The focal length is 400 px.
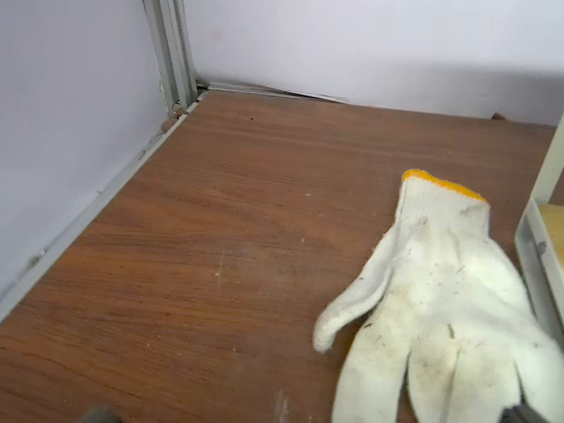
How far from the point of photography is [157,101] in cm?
48.4

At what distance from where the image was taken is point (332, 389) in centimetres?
20.9

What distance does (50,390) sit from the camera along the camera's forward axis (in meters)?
0.217

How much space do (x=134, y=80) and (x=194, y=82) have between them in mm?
84

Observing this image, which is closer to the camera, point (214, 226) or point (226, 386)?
point (226, 386)

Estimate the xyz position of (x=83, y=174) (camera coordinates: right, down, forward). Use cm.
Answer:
(-18.6, -3.3, 38.8)

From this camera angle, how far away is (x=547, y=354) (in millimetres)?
198

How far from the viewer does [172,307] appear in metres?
0.251

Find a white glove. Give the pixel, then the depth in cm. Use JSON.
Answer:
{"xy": [431, 330], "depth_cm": 20.9}

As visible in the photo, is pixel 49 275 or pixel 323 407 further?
pixel 49 275

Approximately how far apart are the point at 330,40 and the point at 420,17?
0.312 feet

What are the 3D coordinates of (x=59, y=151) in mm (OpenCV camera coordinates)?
(-191, -49, 357)

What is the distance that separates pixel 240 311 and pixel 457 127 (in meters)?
0.286

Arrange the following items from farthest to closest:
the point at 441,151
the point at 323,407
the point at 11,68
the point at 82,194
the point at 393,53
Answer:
the point at 393,53, the point at 82,194, the point at 441,151, the point at 11,68, the point at 323,407

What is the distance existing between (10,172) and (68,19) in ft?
0.420

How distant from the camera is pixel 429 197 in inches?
11.12

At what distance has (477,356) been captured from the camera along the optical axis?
0.200 m

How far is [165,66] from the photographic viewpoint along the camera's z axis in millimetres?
477
